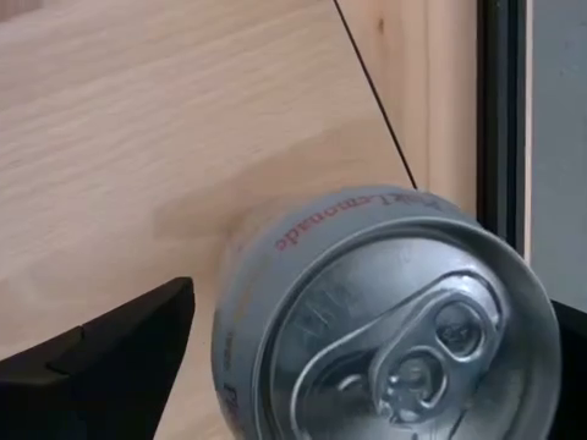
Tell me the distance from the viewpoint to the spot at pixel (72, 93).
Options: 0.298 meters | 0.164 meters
0.164 meters
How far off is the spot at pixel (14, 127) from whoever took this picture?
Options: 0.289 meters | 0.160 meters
0.160 meters
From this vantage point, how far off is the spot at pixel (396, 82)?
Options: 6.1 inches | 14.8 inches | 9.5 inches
9.5 inches
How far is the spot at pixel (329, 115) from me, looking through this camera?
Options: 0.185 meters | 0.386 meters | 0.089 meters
0.185 meters
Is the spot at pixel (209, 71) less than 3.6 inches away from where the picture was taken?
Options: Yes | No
No
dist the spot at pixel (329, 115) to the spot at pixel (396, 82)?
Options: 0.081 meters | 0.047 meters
0.081 meters
